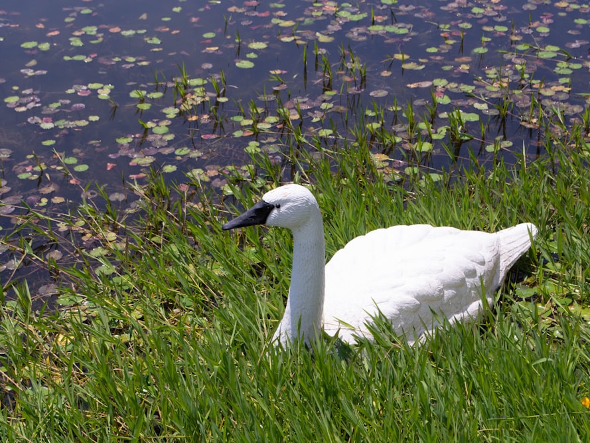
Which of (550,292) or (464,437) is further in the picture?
(550,292)

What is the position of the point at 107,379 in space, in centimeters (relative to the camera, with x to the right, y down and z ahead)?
(-84, 71, 584)

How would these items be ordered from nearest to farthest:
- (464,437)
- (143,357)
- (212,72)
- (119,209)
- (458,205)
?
(464,437) → (143,357) → (458,205) → (119,209) → (212,72)

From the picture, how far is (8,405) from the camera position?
722 cm

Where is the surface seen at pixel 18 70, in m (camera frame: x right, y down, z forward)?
(-3.00, -1.64, 14.17)

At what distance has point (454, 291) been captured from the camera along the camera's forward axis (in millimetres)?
6479

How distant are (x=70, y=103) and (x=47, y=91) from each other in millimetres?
568

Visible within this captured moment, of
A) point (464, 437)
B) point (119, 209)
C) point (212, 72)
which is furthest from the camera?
point (212, 72)

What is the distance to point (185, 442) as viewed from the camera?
5.29 m

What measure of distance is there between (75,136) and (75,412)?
682 centimetres

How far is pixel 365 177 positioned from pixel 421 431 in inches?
207

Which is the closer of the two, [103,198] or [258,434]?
[258,434]

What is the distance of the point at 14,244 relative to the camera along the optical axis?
9.87 metres

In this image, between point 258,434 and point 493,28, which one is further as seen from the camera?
point 493,28

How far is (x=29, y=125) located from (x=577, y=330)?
8.02 metres

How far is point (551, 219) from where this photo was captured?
8.05m

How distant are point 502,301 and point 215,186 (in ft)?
13.3

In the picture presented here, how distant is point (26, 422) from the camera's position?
240 inches

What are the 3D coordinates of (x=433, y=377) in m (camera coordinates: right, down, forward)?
(0.55, 0.62, 5.22)

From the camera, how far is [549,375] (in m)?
4.93

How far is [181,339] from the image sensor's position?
6.40 metres

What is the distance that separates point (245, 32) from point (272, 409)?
34.8 feet

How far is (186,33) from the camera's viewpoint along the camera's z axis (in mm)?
15412
